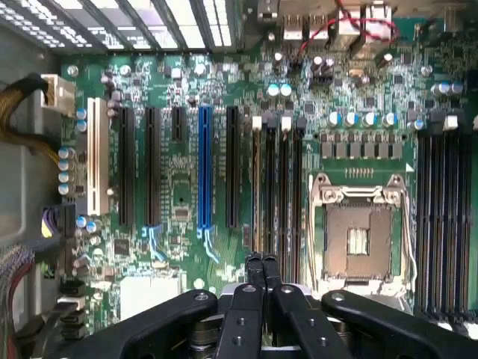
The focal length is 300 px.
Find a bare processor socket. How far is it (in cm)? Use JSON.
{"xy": [358, 232], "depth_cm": 22.1}
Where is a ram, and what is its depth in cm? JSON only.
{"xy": [255, 188], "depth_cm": 22.3}
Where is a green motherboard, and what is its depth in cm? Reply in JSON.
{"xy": [180, 188], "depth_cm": 22.8}
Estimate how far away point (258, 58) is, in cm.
22.4
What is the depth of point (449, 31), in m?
0.195
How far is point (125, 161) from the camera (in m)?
0.222
